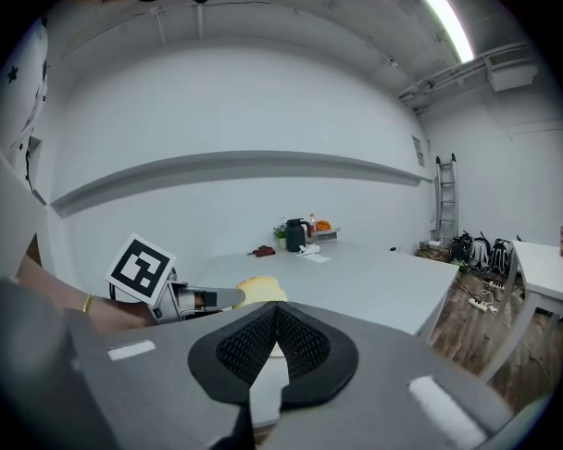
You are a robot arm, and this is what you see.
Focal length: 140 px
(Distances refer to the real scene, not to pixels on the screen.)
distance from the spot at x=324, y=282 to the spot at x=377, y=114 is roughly 213.4 cm
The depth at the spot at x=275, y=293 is 24.8 cm.
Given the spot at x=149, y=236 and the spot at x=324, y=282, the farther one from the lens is the spot at x=149, y=236.
